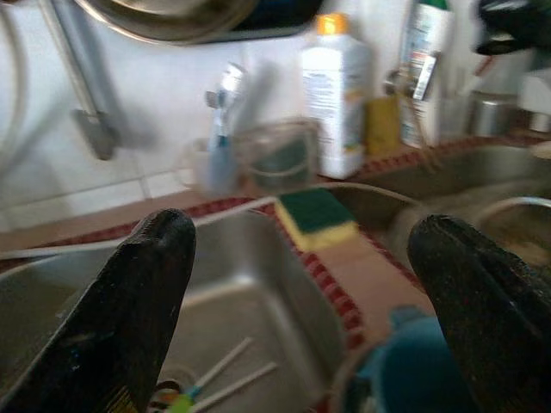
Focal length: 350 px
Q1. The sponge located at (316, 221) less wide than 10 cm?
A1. Yes

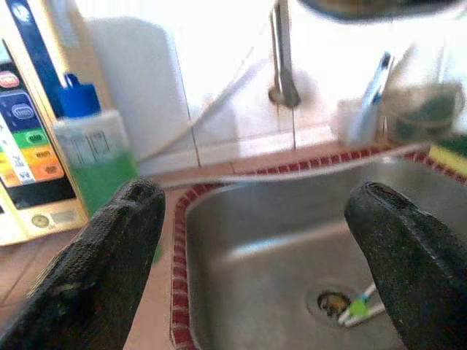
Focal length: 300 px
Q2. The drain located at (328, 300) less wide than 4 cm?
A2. No

